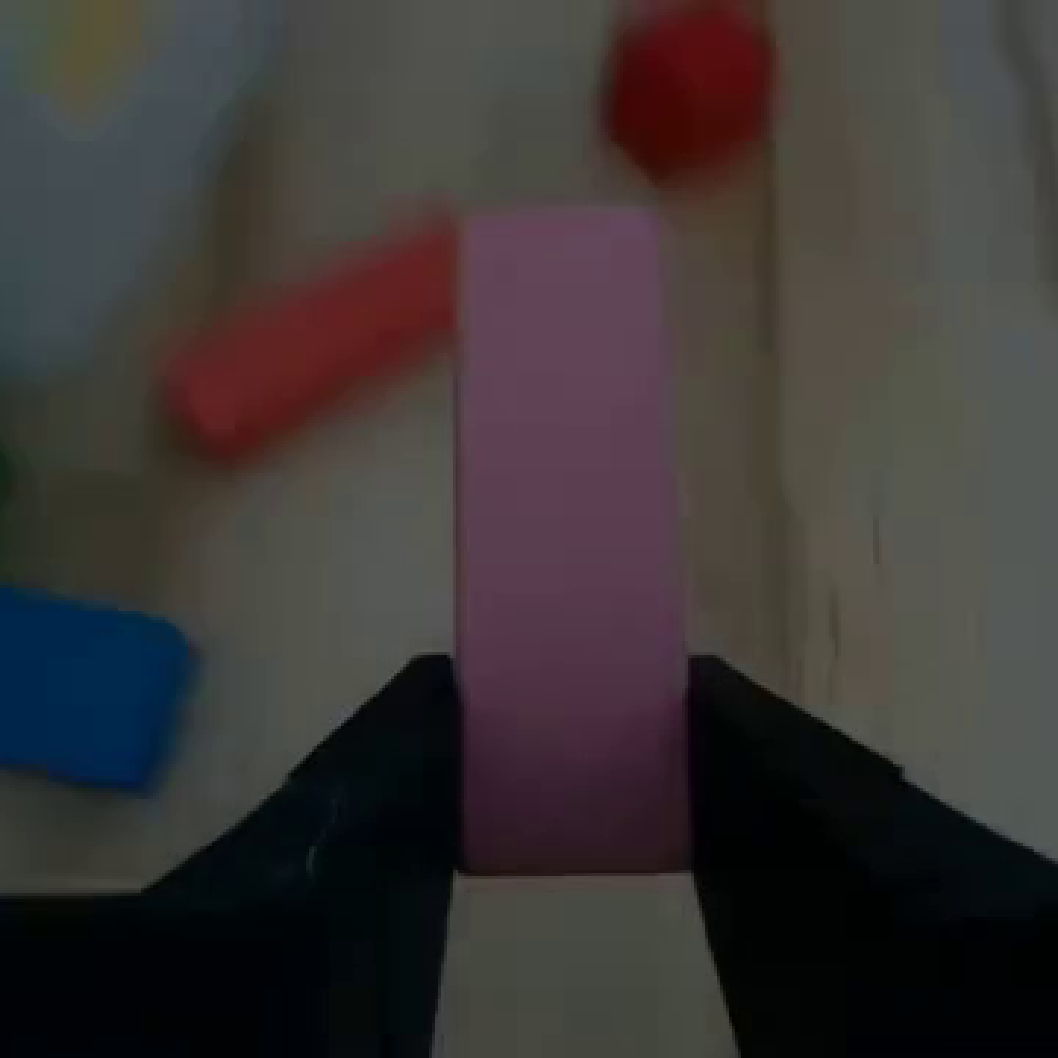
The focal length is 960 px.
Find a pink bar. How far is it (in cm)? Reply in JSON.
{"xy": [559, 501], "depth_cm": 10.1}
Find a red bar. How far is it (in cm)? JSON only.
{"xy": [310, 342], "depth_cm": 20.0}
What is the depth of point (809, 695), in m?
0.193
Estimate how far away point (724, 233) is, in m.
0.239
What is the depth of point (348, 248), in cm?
22.6
